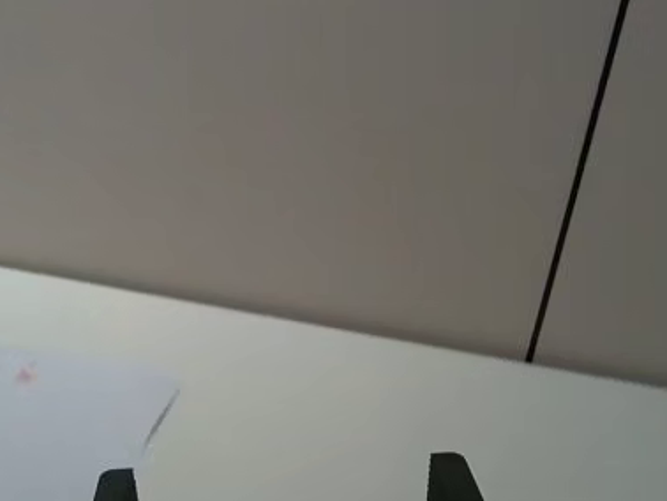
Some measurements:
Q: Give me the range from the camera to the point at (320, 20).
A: 0.403m
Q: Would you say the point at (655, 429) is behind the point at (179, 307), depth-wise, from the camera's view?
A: No
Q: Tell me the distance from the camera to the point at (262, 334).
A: 0.471m
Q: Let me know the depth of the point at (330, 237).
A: 0.466m
